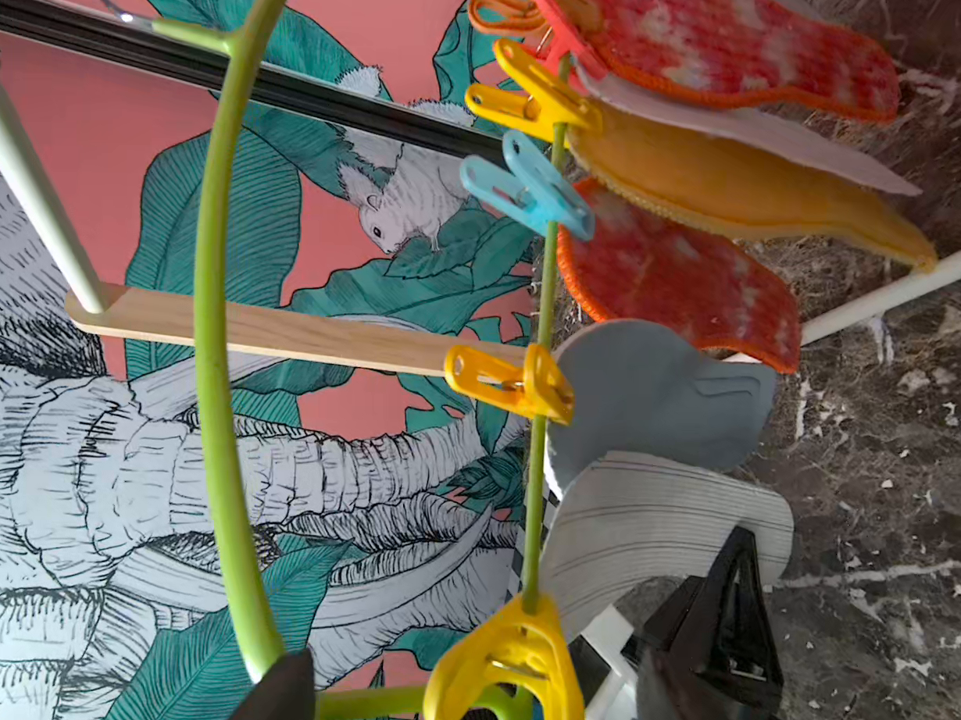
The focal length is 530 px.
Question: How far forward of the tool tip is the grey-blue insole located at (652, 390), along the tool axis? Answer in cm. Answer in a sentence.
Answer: Along the tool axis, the grey-blue insole located at (652, 390) sits beyond the tool tip by 15.3 cm.

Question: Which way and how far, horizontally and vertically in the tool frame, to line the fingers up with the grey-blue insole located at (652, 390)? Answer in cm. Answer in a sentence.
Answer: The in-plane displacement from the gripper axis to the grey-blue insole located at (652, 390) amounts to 8.3 cm to the right and 2.5 cm down.

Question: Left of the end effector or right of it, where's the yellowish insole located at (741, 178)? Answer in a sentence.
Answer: To line up with the yellowish insole located at (741, 178), the gripper must shift right.

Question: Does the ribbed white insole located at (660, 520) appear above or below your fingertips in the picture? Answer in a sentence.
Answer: The ribbed white insole located at (660, 520) appears above the fingertips in the picture.

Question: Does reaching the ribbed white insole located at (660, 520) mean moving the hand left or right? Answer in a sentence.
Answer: The lateral correction needed for the ribbed white insole located at (660, 520) is to the right.

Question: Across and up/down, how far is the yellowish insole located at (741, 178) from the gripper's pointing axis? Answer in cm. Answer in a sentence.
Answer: To center the yellowish insole located at (741, 178) on the tool axis, the gripper moves 11.8 cm to the right and 5.8 cm up.

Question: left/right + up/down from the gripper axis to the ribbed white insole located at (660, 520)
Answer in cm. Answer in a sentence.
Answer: In gripper coordinates, pointing the fingers straight at the ribbed white insole located at (660, 520) calls for a shift of 9.4 cm to the right and 8.9 cm down.

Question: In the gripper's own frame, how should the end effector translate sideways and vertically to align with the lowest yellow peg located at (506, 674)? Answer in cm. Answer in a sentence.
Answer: The sideways and vertical offset from the gripper's axis to the lowest yellow peg located at (506, 674) is 0.9 cm to the right and 4.3 cm down.

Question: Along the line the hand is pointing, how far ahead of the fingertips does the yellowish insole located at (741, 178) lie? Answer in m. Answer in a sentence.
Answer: The forward distance from the fingertips along the approach axis to the yellowish insole located at (741, 178) is 0.181 m.

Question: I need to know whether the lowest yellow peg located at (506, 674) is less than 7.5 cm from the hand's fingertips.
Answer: Yep

